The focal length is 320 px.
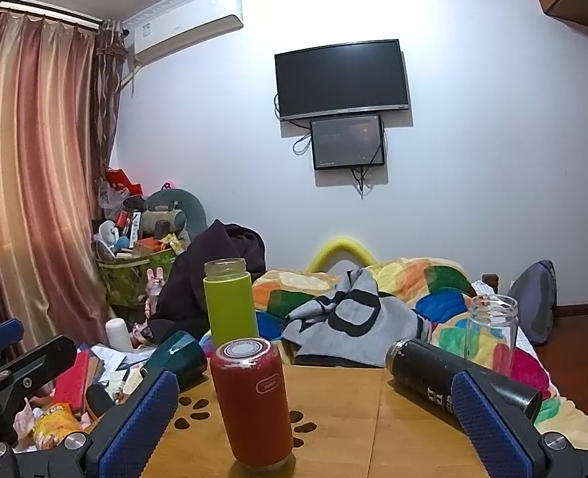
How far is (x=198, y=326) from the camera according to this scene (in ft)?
3.039

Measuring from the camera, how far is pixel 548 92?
1.382m

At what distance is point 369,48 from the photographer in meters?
1.609

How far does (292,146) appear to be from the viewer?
1.901 meters

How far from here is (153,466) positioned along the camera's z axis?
256 mm

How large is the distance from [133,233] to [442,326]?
185.2cm

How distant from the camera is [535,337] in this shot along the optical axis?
1339mm

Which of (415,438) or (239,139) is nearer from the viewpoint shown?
(415,438)

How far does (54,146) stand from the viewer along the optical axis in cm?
160.0

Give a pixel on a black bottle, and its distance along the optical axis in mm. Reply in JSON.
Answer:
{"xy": [430, 368], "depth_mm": 325}

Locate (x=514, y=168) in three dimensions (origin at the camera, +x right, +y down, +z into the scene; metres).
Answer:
(1.257, -0.454, 1.546)

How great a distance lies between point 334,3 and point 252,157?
1150mm

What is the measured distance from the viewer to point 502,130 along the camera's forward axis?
1.527 metres

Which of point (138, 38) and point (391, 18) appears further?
point (138, 38)

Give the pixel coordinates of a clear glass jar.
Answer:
[491, 331]

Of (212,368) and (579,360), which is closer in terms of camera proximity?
(212,368)

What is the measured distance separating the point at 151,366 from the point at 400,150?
1.695 metres

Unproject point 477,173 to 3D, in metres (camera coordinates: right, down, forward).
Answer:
(1.029, -0.400, 1.621)

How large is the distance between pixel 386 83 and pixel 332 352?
1.585m
